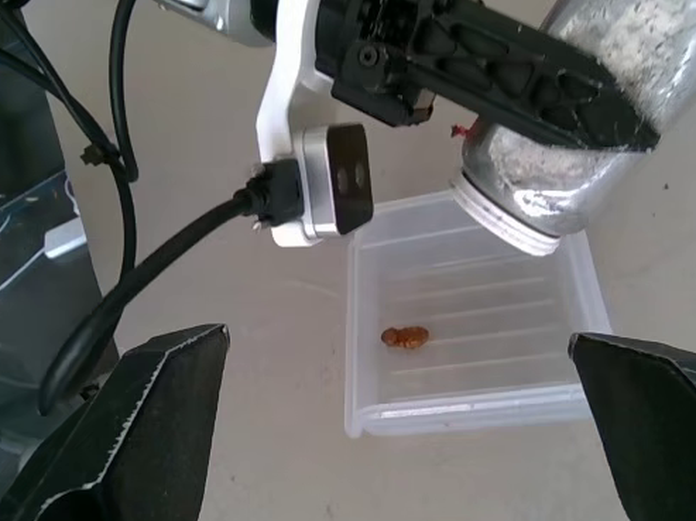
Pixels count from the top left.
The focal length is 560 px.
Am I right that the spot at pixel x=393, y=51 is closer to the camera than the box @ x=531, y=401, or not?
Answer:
yes
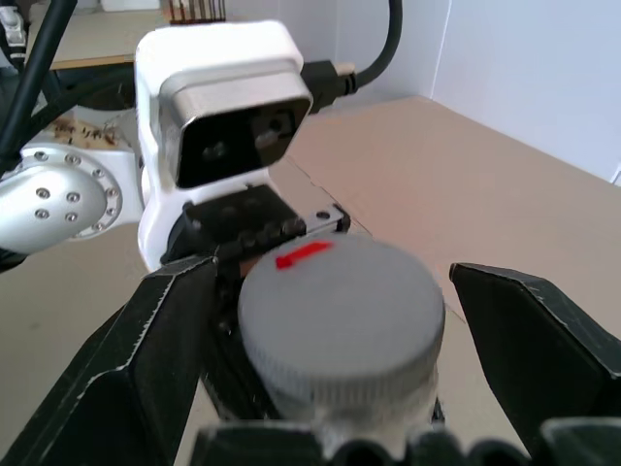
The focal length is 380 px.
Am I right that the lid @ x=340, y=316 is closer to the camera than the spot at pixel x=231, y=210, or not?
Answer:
yes
